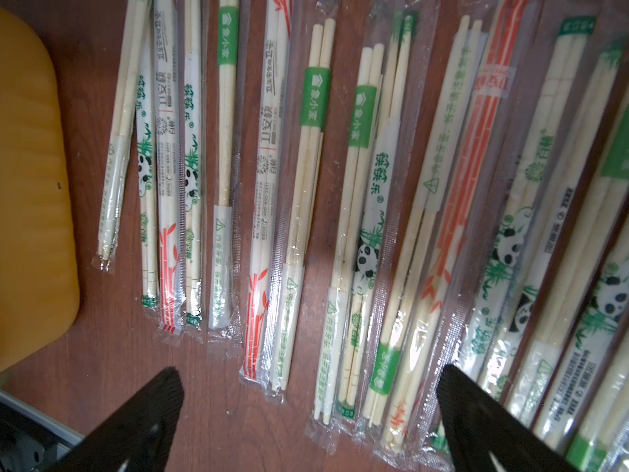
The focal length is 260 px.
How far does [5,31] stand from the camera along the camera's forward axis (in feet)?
0.49

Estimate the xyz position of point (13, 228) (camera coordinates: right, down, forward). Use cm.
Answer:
(-17.4, -0.4, 15.2)

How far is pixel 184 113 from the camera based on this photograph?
6.16 inches

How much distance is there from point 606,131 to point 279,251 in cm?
15.7

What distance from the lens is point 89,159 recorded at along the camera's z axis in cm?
18.2

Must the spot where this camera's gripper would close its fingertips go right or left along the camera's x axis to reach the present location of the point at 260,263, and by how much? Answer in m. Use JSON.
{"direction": "left", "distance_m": 0.033}

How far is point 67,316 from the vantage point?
191 mm

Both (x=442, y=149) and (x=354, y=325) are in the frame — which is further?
(x=354, y=325)

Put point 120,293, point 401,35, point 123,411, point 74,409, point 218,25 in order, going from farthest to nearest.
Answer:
point 74,409 → point 120,293 → point 218,25 → point 401,35 → point 123,411

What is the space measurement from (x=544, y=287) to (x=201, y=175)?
0.19 m

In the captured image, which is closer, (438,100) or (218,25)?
(438,100)

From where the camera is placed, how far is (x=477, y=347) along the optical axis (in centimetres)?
13.2

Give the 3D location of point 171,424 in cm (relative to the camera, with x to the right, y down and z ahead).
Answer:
(-4.6, 5.7, 8.6)

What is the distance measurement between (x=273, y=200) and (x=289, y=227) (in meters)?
0.02

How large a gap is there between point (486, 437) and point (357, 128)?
0.397 ft

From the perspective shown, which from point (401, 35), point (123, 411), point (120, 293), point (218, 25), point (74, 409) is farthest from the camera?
point (74, 409)

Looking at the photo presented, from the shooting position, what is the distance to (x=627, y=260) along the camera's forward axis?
11.0 cm

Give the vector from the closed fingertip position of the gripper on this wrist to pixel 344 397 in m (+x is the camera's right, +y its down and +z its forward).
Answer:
(0.017, 0.039, 0.061)

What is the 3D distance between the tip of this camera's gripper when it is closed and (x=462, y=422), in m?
0.05

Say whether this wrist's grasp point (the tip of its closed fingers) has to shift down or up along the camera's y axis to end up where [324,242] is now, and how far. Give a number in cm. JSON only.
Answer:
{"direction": "up", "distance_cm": 4.7}

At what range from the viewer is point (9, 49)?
0.486ft

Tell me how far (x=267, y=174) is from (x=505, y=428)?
0.14 meters

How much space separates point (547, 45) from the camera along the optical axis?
0.362ft

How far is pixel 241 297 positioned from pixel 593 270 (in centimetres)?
17.7

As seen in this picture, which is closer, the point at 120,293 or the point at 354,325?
the point at 354,325

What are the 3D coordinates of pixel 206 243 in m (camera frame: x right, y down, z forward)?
(-0.069, 0.004, 0.169)

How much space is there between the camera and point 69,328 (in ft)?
0.72
